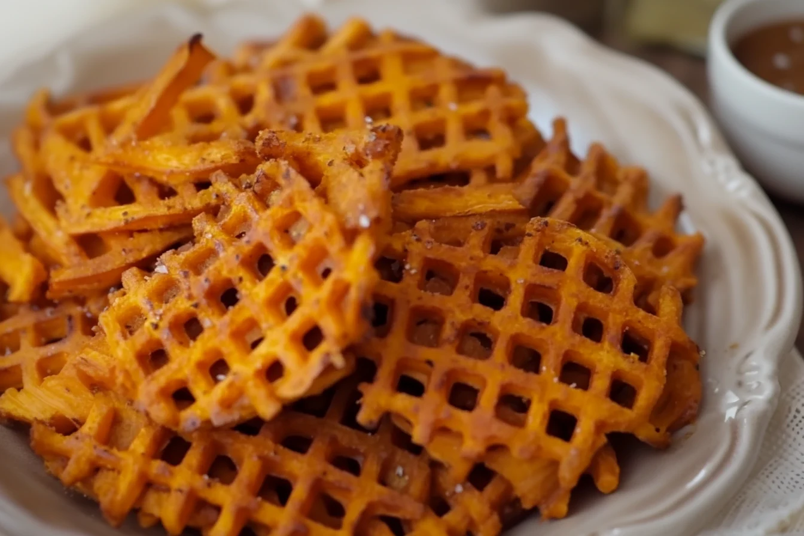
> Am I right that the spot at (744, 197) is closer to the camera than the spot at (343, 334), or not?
No
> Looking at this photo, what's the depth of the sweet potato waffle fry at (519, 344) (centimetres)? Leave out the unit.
18.8
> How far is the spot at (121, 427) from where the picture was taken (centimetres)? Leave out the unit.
18.9
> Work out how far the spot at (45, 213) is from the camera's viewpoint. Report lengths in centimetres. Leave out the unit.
21.2
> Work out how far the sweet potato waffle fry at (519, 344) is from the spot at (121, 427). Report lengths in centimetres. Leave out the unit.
6.6
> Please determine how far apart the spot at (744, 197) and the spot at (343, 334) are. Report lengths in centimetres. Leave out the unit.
9.6
